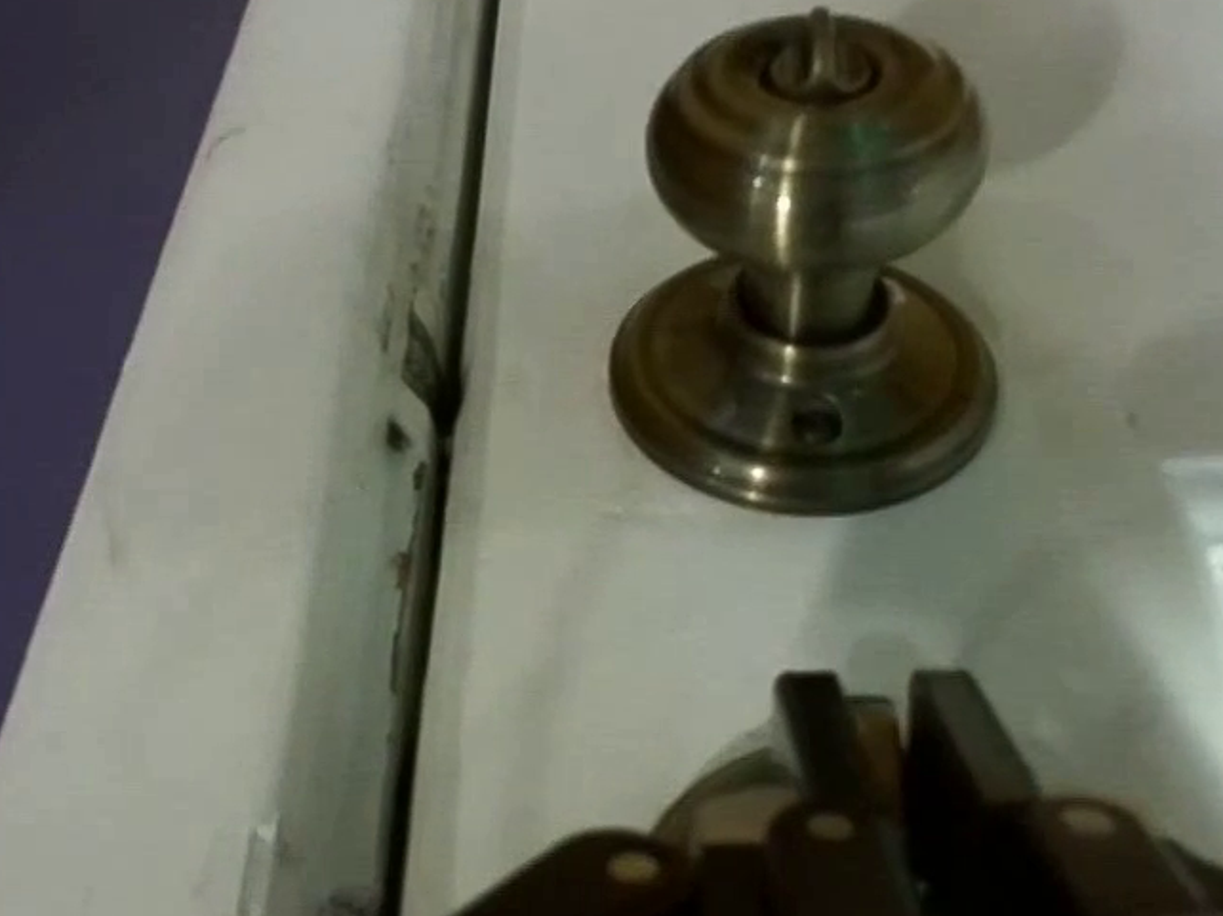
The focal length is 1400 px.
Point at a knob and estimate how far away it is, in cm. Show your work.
Position in the image: (797, 364)
Opposite edges: (801, 18), (801, 511)
Apparent span = 511 - 18 = 493 px
Real span ~ 7.7 cm
Distance = focal length * real span / apparent span = 1400 * 7.7 / 493 = 21.9 cm
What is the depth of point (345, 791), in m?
0.191
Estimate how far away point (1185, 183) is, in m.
0.296
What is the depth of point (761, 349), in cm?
23.7
